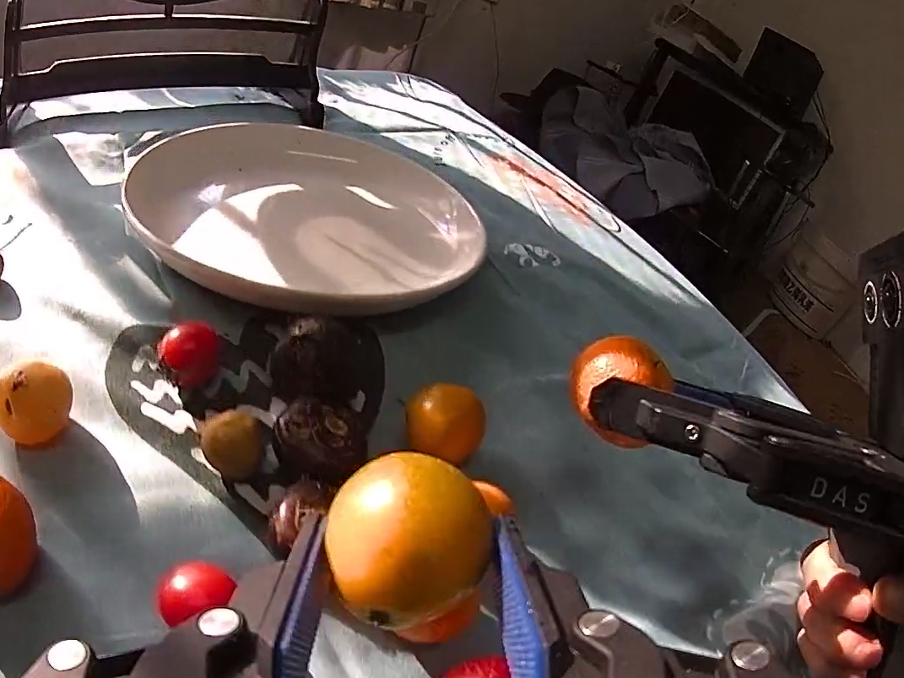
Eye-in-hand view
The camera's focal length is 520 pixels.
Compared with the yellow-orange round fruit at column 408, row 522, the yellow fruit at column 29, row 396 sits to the left in the photo.
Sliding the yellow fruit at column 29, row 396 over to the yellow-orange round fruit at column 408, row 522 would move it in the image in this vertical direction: down.
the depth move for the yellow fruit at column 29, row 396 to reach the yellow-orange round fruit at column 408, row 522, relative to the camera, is closer
